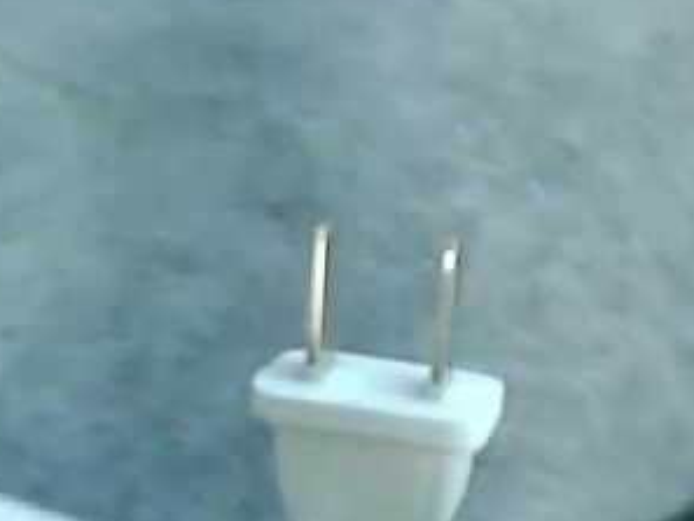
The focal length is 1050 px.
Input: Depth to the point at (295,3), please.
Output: 23.4cm from the camera.
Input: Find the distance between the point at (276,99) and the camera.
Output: Its depth is about 22.4cm.
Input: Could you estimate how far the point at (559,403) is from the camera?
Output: That's 19.8cm.
